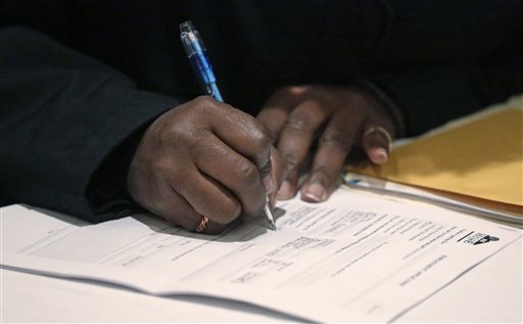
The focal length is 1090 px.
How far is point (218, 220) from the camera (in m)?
0.591
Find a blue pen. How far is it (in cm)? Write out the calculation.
Location: (206, 78)
Edges: (182, 22), (274, 229)
Size in the image = √((274 − 182)² + (229 − 22)²) = 227 px
Actual size ≈ 13.2 cm
Depth = focal length × actual size / size in the image = 1090 × 13.2 / 227 = 63.4 cm
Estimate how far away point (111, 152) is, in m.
0.630
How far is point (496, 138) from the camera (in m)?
0.744
